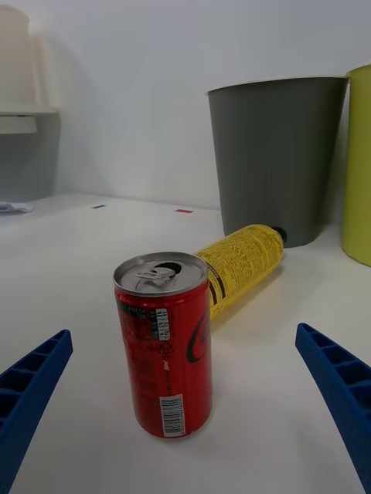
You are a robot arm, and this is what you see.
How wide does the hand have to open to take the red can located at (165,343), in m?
0.047 m
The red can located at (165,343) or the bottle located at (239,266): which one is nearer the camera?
the red can
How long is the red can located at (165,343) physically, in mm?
109 mm
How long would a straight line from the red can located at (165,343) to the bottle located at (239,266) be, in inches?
6.2 in
